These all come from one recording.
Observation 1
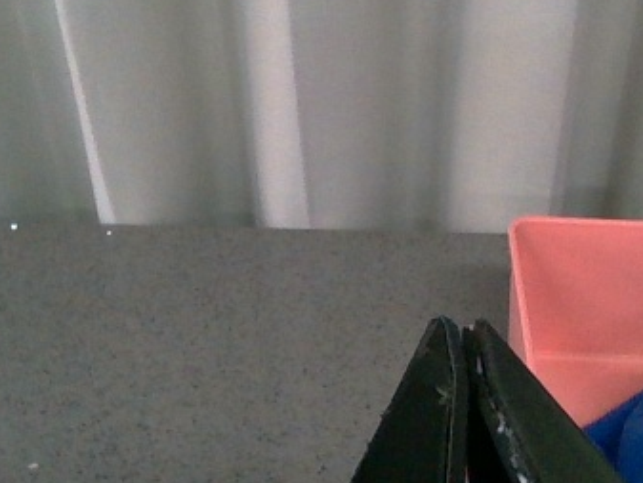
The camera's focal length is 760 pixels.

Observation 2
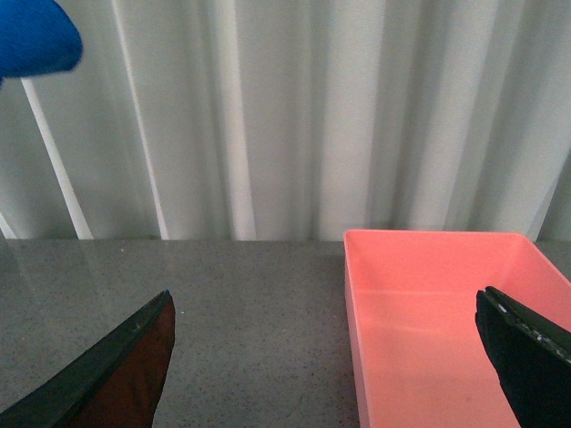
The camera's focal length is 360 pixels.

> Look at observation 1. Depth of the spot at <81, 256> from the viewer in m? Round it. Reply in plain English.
Relative to the camera, the spot at <81, 256> sits at a depth of 0.63 metres.
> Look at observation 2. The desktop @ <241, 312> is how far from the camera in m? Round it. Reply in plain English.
Relative to the camera, the desktop @ <241, 312> sits at a depth of 0.51 metres.
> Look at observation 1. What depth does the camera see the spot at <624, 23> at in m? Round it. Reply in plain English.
The camera is separated from the spot at <624, 23> by 0.55 metres.
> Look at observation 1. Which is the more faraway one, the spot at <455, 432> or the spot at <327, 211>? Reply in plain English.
In terms of distance to the camera, between the spot at <455, 432> and the spot at <327, 211> the larger belongs to the spot at <327, 211>.
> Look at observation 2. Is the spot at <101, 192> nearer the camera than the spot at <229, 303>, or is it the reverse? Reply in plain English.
Depth-wise, of the spot at <101, 192> and the spot at <229, 303>, the nearer is the spot at <229, 303>.
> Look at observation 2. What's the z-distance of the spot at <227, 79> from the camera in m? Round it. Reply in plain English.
The spot at <227, 79> appears at a camera distance of 0.54 metres.
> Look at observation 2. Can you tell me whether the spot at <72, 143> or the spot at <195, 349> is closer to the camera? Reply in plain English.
Of the spot at <72, 143> and the spot at <195, 349>, the camera is closer to the spot at <195, 349>.
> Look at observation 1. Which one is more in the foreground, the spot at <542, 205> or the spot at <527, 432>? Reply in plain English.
Of the spot at <542, 205> and the spot at <527, 432>, the one in front from the camera's view is the spot at <527, 432>.
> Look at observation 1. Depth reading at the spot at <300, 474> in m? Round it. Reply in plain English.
Relative to the camera, the spot at <300, 474> sits at a depth of 0.44 metres.
